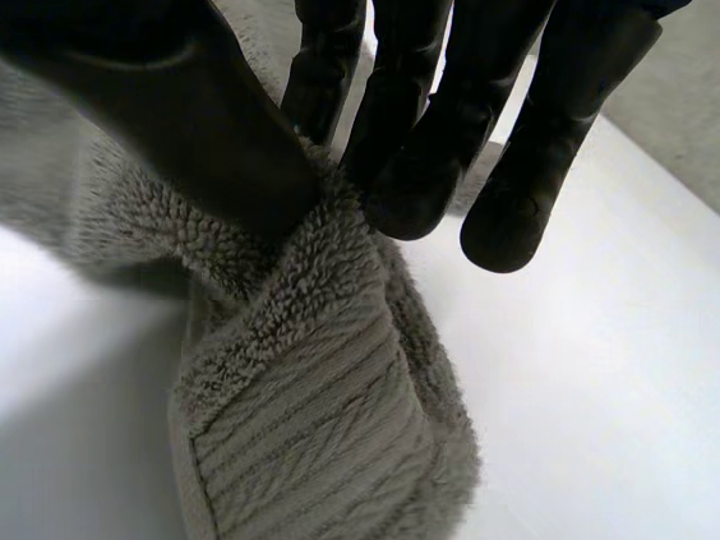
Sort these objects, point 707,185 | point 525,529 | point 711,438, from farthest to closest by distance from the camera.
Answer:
1. point 707,185
2. point 711,438
3. point 525,529

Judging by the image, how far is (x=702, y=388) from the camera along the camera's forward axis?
29.9cm

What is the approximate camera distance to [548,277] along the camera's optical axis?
29.0cm

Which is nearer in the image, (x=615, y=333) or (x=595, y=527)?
(x=595, y=527)

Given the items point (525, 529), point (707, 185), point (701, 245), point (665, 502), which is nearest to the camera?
point (525, 529)

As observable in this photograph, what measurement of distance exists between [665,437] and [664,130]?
17.76 inches

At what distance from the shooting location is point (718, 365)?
32.8 centimetres

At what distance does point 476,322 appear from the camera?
0.231 meters

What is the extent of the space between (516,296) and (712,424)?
0.447 ft

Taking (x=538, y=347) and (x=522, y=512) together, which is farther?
(x=538, y=347)

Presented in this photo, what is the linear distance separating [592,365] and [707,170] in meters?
0.448

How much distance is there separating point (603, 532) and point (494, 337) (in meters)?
0.086

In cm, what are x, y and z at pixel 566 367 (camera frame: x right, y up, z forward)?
(9.9, -4.7, 24.5)

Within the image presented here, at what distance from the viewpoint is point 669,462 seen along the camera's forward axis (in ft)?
0.789

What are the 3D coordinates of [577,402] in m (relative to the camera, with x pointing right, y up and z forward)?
(0.099, -0.061, 0.232)

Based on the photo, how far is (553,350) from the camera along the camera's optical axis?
24.7 cm

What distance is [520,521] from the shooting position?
180 mm

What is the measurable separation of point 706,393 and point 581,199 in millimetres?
165

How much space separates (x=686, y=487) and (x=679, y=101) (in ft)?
1.562

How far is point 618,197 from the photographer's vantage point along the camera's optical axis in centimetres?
44.6

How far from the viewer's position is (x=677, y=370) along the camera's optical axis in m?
0.297

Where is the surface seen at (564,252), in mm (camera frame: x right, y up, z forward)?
(129, 11, 322)

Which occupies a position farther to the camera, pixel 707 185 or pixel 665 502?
pixel 707 185
